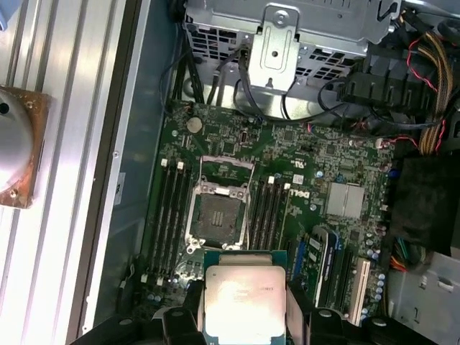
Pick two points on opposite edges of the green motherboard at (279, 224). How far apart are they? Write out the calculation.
Actual size ≈ 30.7 cm
Endpoints: (149, 208), (380, 237)
Size in pixels = √((380 - 149)² + (237 - 208)²) = 233 px
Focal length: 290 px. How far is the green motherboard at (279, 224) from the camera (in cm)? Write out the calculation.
Distance = focal length × actual size / size in pixels = 290 × 30.7 / 233 = 38.2 cm
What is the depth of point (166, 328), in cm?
9.9
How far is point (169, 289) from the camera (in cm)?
37.1
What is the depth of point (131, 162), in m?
0.261
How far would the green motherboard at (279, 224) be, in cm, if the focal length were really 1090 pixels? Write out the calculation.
Distance = focal length × actual size / size in pixels = 1090 × 30.7 / 233 = 143.6 cm
